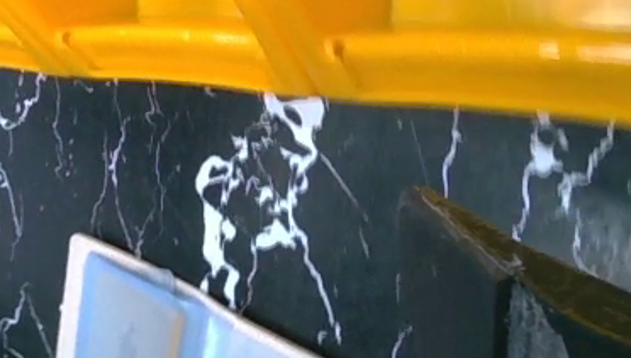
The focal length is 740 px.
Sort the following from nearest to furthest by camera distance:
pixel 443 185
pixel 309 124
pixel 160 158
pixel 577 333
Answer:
pixel 577 333, pixel 443 185, pixel 309 124, pixel 160 158

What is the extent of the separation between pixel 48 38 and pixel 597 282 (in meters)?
0.238

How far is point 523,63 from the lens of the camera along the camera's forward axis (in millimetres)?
200

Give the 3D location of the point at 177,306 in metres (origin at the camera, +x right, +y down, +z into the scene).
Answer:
(-0.061, 0.056, 0.324)

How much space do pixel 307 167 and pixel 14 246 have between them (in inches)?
7.69

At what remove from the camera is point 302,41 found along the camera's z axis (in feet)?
0.715

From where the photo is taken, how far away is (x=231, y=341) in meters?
0.312

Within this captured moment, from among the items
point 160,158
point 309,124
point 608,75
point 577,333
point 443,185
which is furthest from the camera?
point 160,158

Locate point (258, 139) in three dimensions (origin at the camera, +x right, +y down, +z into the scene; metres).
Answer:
(-0.024, -0.016, 0.298)

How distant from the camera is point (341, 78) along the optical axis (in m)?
0.228

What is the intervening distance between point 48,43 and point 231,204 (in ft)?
0.328

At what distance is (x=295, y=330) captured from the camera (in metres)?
0.304

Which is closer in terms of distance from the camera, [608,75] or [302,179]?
[608,75]

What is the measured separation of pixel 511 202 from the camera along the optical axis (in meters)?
0.252

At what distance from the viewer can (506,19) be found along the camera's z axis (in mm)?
240

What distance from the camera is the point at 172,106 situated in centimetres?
31.8

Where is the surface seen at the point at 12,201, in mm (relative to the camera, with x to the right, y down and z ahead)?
(-165, 12, 386)

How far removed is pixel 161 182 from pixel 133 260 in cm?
4.2

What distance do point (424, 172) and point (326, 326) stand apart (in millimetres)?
76

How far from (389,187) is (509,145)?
0.046m

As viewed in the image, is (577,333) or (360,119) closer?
(577,333)

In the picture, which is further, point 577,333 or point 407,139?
point 407,139

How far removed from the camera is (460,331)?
114mm
